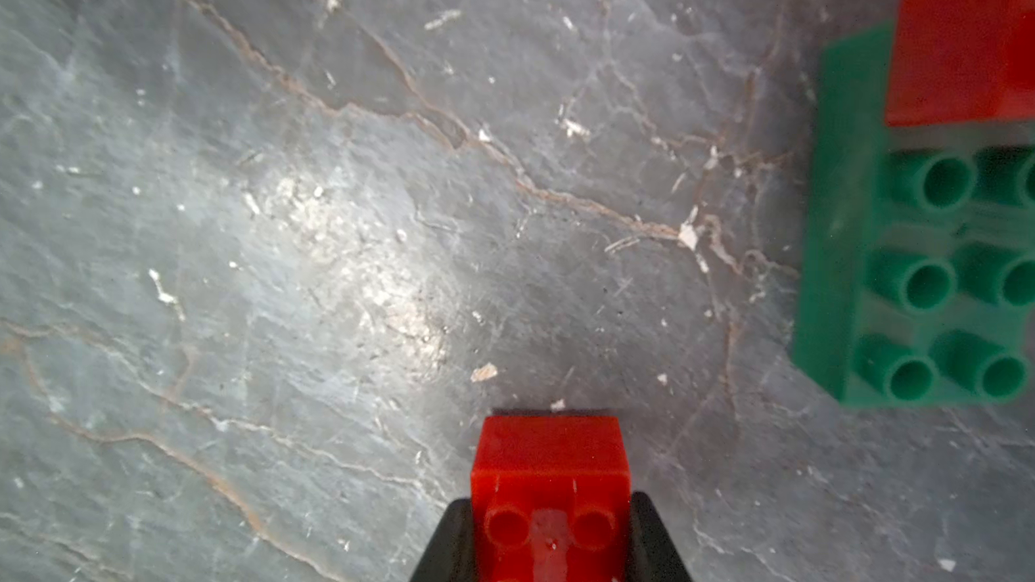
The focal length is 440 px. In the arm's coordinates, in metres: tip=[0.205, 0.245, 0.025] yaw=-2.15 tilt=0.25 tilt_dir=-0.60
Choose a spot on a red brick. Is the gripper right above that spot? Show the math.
Red brick: pixel (549, 455)
Going straight down, the gripper lands at: (548, 538)
Gap right in the image ≈ 0.000 m
Gap up in the image ≈ 0.019 m
Image right, in the arm's axes = (cos(yaw), sin(yaw)) = (cos(-2.15), sin(-2.15)) = (-0.547, -0.837)
Image up, in the arm's axes = (-sin(yaw), cos(yaw)) = (0.837, -0.547)
Move = gap right × image right + gap up × image up = 0.000 × (-0.547, -0.837) + 0.019 × (0.837, -0.547) = (0.016, -0.010) m
New position = tip + move = (0.205, 0.245) + (0.016, -0.010) = (0.221, 0.235) m
Length of the move = √(0.016² + (-0.010)²) = 0.019 m
Lined up (within 0.02 m)? 0.019 < 0.02, so yes
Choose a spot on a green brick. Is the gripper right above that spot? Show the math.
Green brick: pixel (881, 284)
Going straight down, the gripper lands at: (548, 538)
Gap right in the image ≈ 0.058 m
Gap up in the image ≈ 0.054 m
Image right, in the arm's axes = (cos(yaw), sin(yaw)) = (cos(-2.15), sin(-2.15)) = (-0.547, -0.837)
Image up, in the arm's axes = (-sin(yaw), cos(yaw)) = (0.837, -0.547)
Move = gap right × image right + gap up × image up = 0.058 × (-0.547, -0.837) + 0.054 × (0.837, -0.547) = (0.013, -0.078) m
New position = tip + move = (0.205, 0.245) + (0.013, -0.078) = (0.218, 0.167) m
Length of the move = √(0.013² + (-0.078)²) = 0.079 m
Lined up (within 0.02 m)? 0.079 ≥ 0.02, so no
